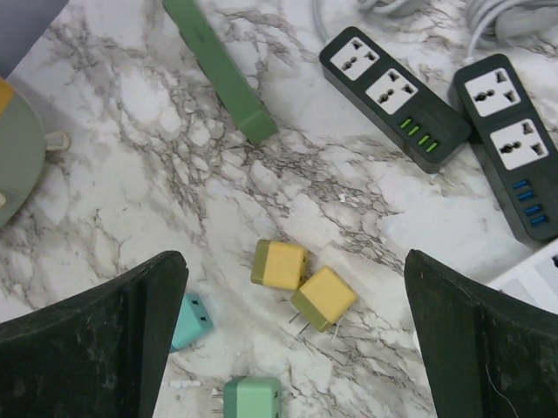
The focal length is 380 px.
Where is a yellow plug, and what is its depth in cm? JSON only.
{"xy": [280, 261], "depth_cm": 33.9}
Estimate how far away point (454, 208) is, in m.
0.340
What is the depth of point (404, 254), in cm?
34.3
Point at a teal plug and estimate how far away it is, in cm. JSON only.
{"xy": [251, 398], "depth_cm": 32.3}
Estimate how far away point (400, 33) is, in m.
0.384
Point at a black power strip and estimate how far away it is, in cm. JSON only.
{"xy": [413, 117], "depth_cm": 33.3}
